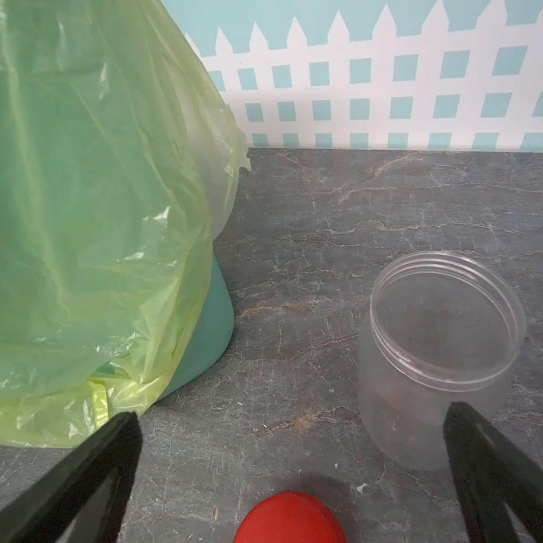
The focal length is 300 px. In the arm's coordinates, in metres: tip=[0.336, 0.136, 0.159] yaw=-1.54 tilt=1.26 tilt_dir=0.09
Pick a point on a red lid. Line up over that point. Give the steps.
Red lid: at (288, 518)
Going straight down, the gripper lands at: (321, 510)
Gap right in the image ≈ -0.018 m
Gap up in the image ≈ -0.004 m
Image right, in the arm's axes = (cos(yaw), sin(yaw)) = (cos(-1.54), sin(-1.54)) = (0.031, -1.000)
Image up, in the arm's axes = (-sin(yaw), cos(yaw)) = (1.000, 0.031)
Move = gap right · image right + gap up · image up = -0.018 · (0.031, -1.000) + (-0.004) · (1.000, 0.031) = (-0.005, 0.018) m
Goal = tip + move = (0.336, 0.136) + (-0.005, 0.018) = (0.331, 0.154) m
Length of the move = √((-0.005)² + 0.018²) = 0.019 m
Lined up before moving (within 0.02 m)? 0.019 < 0.02, so yes
